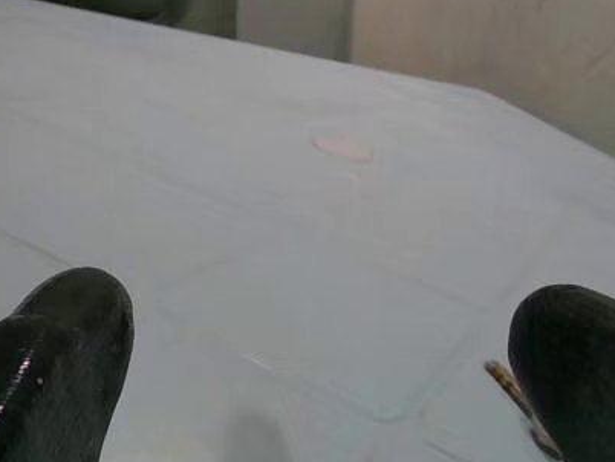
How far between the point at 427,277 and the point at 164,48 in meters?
0.463

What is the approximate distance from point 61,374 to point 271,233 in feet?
0.849

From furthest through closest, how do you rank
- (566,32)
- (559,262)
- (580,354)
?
1. (566,32)
2. (559,262)
3. (580,354)

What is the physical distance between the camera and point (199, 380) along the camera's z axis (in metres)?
0.209

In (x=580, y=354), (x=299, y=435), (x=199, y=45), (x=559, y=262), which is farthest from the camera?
(x=199, y=45)

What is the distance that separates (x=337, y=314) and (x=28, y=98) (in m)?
0.283

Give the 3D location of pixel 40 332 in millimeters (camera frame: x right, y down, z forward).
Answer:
(-32, 12, 72)

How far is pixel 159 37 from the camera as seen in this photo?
0.703 meters

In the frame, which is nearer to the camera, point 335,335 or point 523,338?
point 523,338

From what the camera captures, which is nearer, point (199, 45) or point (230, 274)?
point (230, 274)

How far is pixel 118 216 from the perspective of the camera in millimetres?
301

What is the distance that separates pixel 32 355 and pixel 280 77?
643mm

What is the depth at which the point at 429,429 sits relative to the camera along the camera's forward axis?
217 mm

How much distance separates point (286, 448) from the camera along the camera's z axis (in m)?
0.192

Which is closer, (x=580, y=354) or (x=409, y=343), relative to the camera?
(x=580, y=354)

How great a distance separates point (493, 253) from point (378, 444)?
0.208 meters

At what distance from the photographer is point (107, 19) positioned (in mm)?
713

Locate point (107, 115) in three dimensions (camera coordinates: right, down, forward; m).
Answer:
(-0.139, -0.081, 0.429)

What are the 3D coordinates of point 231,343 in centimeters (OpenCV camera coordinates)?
(-2.8, 4.3, 23.2)

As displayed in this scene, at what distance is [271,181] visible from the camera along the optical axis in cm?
39.8

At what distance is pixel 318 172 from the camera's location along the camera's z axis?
437 mm

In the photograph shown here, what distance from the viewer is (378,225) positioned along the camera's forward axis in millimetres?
375

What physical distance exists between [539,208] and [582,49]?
0.620 metres
